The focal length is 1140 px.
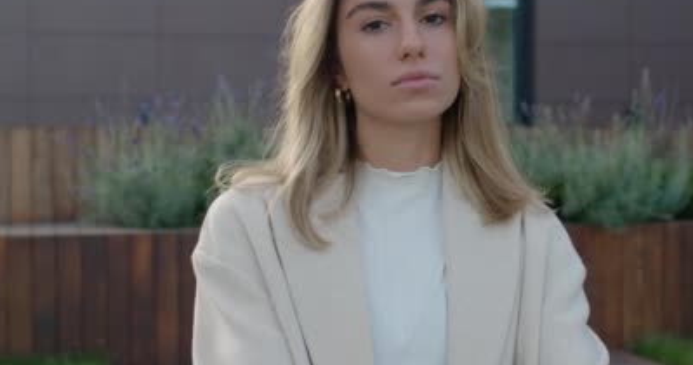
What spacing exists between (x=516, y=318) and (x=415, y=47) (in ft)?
1.54

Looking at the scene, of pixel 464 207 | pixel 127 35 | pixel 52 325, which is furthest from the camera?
pixel 127 35

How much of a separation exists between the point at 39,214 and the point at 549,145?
286cm

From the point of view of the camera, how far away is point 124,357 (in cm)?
511

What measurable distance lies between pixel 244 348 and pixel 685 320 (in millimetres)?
4159

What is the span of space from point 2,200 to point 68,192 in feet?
1.18

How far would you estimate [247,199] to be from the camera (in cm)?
187

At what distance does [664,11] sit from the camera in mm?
10847

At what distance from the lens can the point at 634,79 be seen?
1071 centimetres

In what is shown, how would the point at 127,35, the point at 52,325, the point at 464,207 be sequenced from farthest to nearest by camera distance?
the point at 127,35
the point at 52,325
the point at 464,207

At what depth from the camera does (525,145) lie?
6.32 meters

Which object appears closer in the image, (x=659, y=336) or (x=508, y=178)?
(x=508, y=178)

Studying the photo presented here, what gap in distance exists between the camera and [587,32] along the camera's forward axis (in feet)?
34.9

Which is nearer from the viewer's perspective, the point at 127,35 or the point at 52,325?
the point at 52,325

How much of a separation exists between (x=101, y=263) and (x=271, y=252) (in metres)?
3.45

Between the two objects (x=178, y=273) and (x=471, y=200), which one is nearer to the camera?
(x=471, y=200)

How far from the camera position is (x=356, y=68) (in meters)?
1.90

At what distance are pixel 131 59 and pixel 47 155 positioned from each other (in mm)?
3659

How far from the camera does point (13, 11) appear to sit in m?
9.87

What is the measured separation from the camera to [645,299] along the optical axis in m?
5.42

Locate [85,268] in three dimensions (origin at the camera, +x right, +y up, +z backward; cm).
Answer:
(-115, -38, -510)

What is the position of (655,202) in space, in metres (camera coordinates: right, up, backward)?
(1.55, -0.10, -5.66)

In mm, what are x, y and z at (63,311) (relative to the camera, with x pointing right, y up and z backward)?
(-1241, -567, -5087)
